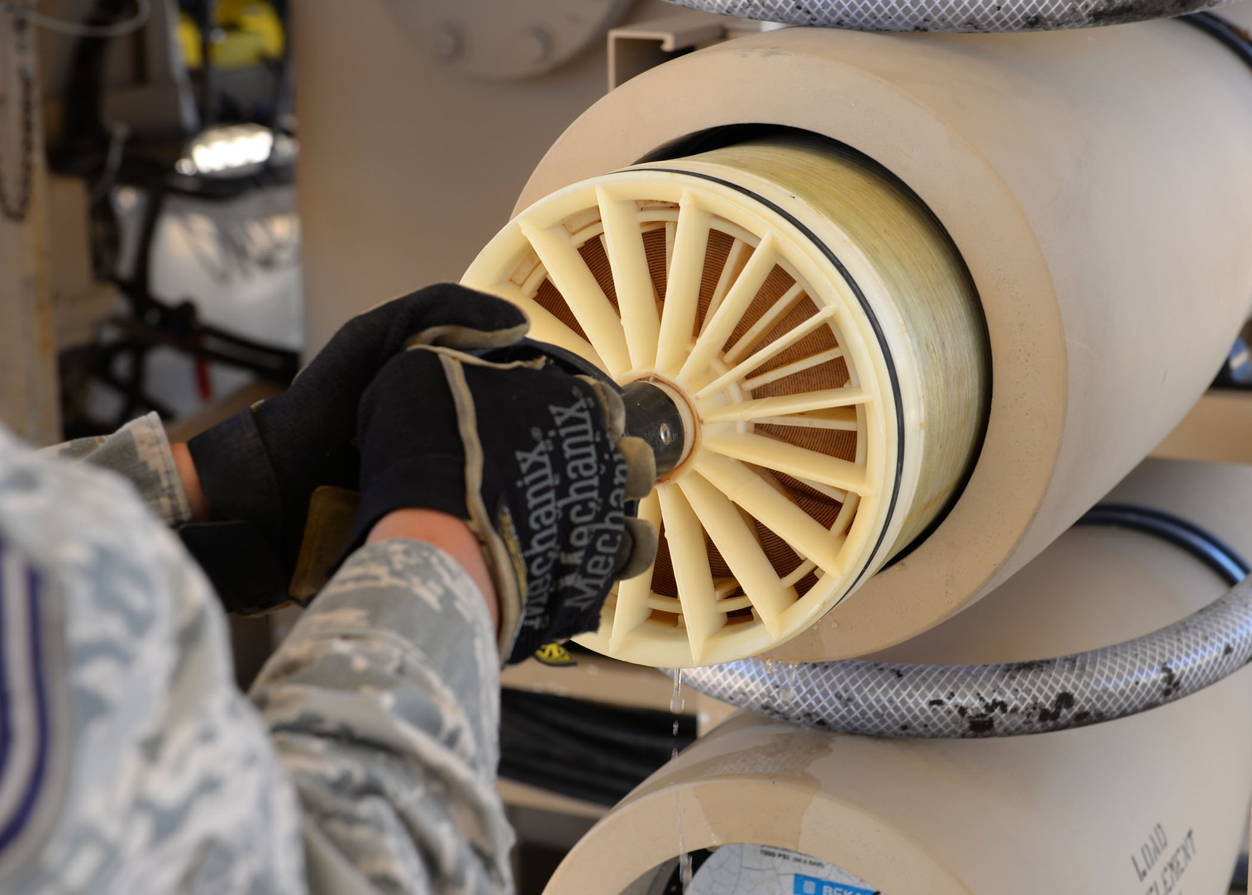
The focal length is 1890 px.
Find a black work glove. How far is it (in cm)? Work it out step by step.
Position in the image: (322, 426)
Edges: (196, 557), (459, 286)
Size in the image = sqrt((459 - 196)**2 + (557 - 286)**2) = 378 px
True size ~ 14.4 cm
Depth = focal length * true size / size in the image = 1890 * 14.4 / 378 = 72.0 cm
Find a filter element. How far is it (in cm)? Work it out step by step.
Position in the image: (764, 375)
Edges: (707, 153), (820, 615)
Size in the image = sqrt((820 - 707)**2 + (615 - 153)**2) = 476 px
True size ~ 19.7 cm
Depth = focal length * true size / size in the image = 1890 * 19.7 / 476 = 78.2 cm
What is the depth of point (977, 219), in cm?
79.8
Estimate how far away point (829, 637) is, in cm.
87.4
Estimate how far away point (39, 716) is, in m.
0.493
